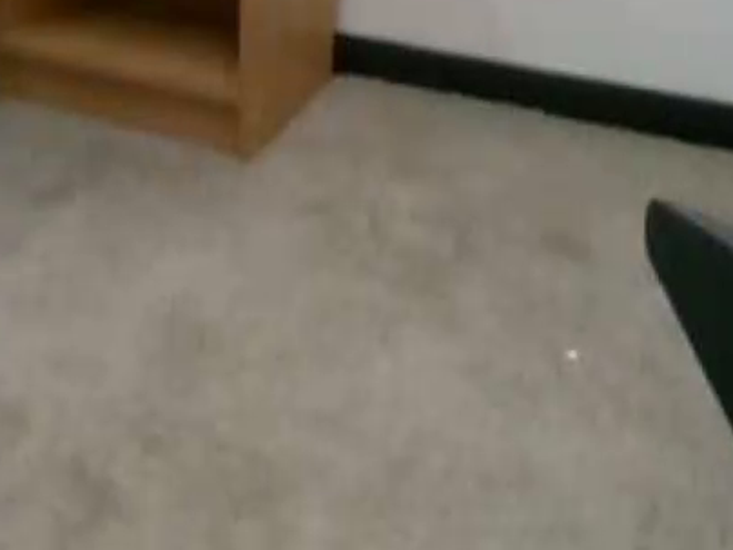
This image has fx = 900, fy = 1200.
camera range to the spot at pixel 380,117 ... 1.229 metres.
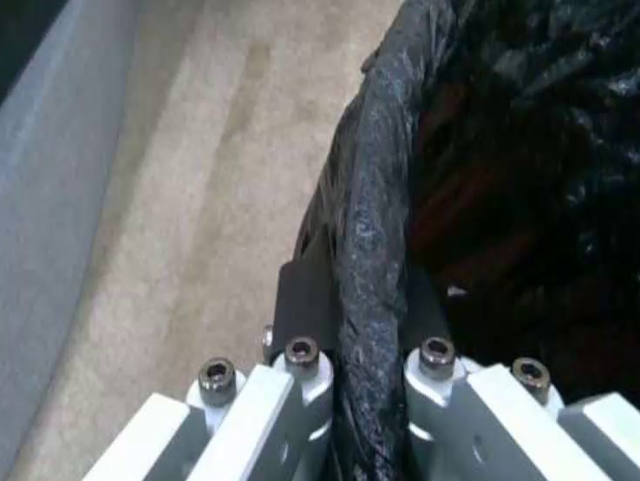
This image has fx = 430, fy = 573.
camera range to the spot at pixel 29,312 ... 0.458 metres.
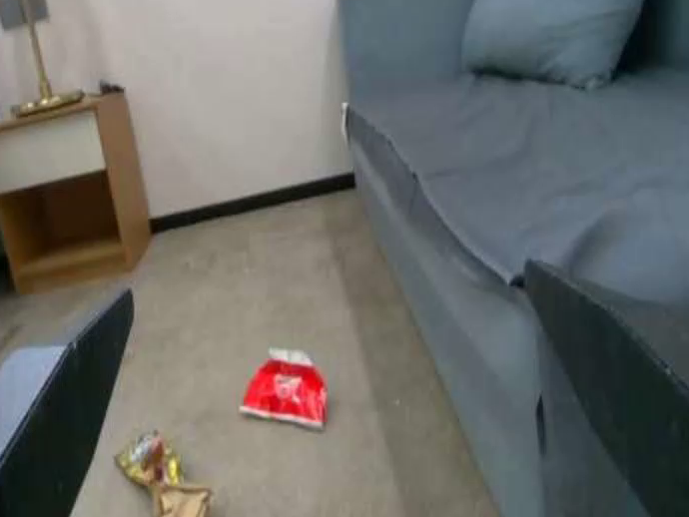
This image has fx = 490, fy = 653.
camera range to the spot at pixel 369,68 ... 1.688 metres.
